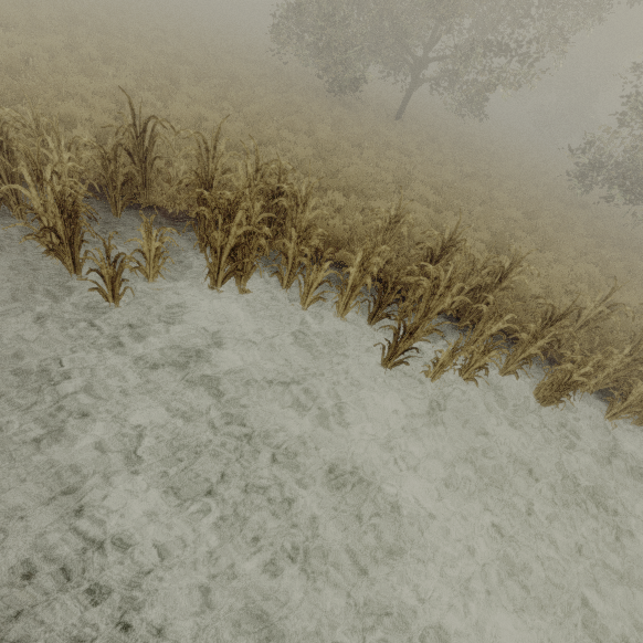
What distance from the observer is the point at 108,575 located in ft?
10.6

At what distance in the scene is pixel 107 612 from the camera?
3.05 metres

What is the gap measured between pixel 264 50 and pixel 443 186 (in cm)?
2049

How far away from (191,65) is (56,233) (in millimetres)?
14960

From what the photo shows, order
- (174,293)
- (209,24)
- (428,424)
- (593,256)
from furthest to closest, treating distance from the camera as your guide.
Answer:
(209,24)
(593,256)
(174,293)
(428,424)

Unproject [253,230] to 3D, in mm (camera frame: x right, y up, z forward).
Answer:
(-1006, 1363, 5287)

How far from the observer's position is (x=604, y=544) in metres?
4.86

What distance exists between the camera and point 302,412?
196 inches

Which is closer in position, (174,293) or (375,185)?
(174,293)

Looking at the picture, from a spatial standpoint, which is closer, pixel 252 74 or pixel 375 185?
pixel 375 185

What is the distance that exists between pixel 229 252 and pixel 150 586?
4167 millimetres

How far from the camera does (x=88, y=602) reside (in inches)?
121

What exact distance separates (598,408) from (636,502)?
69.7 inches

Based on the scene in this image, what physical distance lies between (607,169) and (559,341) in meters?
16.2

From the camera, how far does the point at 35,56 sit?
10827 millimetres

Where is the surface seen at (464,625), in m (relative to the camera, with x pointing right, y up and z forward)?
(1.53, -3.23, 3.75)

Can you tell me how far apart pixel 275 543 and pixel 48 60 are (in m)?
14.8

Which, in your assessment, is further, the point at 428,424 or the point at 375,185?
the point at 375,185

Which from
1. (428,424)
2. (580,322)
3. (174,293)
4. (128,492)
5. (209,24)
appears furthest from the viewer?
(209,24)

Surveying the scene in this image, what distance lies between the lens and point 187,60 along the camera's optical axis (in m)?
15.6

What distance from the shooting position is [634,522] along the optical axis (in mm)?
5245

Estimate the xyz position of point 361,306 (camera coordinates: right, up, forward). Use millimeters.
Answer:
(812, 303, 7017)

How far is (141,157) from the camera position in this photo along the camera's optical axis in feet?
21.8
